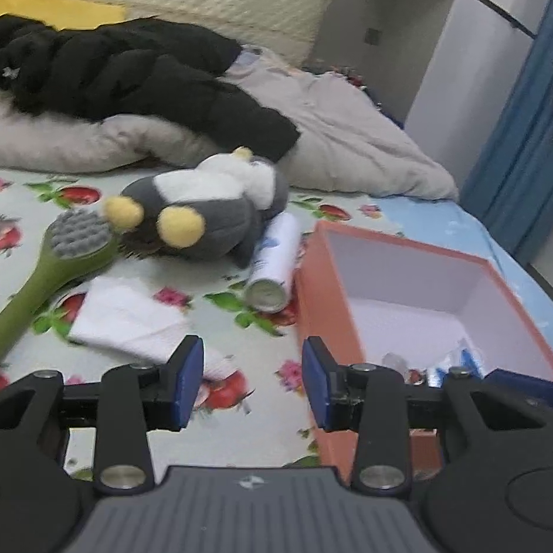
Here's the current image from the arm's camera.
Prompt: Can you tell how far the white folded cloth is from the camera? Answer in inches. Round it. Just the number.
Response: 19

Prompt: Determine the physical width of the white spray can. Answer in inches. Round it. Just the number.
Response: 2

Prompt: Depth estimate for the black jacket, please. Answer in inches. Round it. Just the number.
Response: 30

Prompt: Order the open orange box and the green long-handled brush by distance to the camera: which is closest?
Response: green long-handled brush

